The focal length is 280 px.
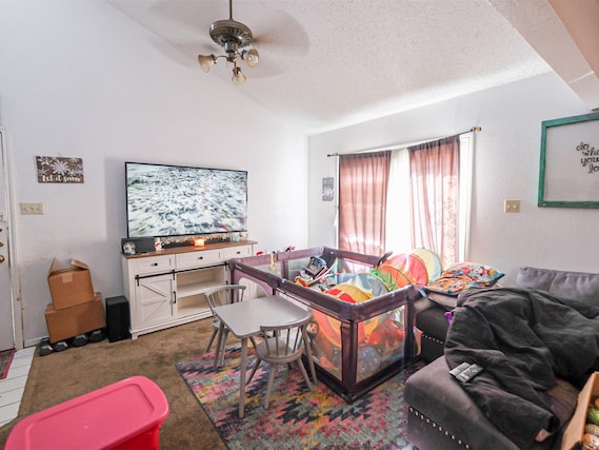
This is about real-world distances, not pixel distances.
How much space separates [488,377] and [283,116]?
3817 millimetres

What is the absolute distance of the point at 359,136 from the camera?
3.74 metres

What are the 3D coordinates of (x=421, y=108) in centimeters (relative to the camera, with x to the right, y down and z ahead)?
(133, -127, 308)

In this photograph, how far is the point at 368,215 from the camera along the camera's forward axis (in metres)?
3.63

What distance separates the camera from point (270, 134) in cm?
416

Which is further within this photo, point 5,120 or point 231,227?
point 231,227

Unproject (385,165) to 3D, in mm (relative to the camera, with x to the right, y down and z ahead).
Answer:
(1033, -704, 3383)

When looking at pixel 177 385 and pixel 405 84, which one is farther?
pixel 405 84

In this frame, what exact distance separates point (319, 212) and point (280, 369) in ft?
8.40

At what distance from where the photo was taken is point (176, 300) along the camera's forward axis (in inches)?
120

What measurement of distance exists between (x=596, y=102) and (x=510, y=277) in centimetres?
143

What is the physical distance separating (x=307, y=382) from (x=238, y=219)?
2355 mm

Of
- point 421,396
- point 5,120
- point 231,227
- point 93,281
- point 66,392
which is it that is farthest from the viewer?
point 231,227

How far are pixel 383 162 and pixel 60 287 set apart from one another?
139 inches

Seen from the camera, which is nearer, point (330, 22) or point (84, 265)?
point (330, 22)

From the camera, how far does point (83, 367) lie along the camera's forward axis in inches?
91.5

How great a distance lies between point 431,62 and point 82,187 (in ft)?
11.4

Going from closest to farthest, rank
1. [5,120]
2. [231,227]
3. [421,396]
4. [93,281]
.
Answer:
[421,396] → [5,120] → [93,281] → [231,227]

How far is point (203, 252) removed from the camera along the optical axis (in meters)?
3.21

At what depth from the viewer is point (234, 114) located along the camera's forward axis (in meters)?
3.82

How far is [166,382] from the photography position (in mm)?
2133

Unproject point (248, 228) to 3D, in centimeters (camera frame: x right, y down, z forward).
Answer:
(-71, 4, 402)

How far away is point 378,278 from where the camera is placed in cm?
233
